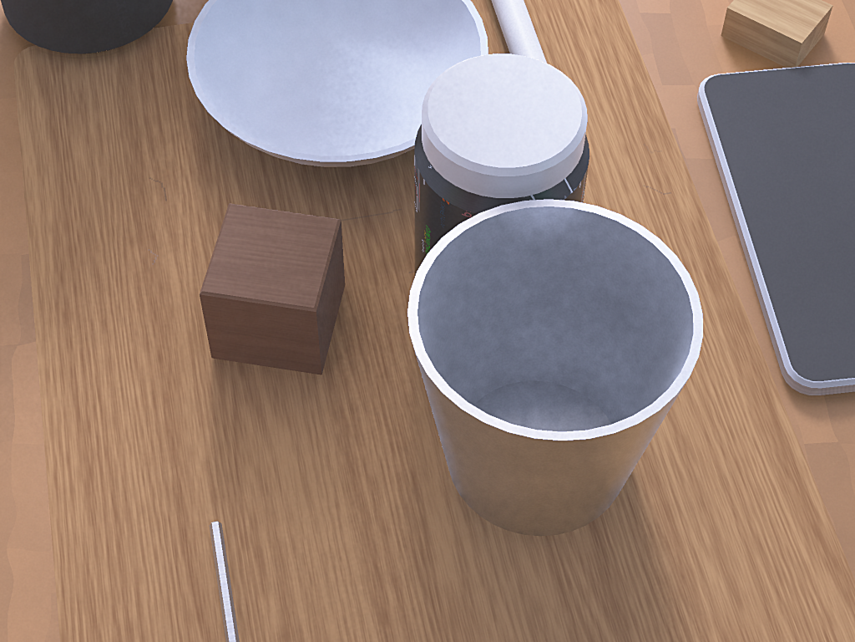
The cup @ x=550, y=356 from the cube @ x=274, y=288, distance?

10.2 cm

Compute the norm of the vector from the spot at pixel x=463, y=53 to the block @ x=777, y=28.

13.5 cm

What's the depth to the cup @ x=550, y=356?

55.4 cm

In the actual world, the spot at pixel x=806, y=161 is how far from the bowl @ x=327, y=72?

20.2 cm

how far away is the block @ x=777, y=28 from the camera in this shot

65.2 cm

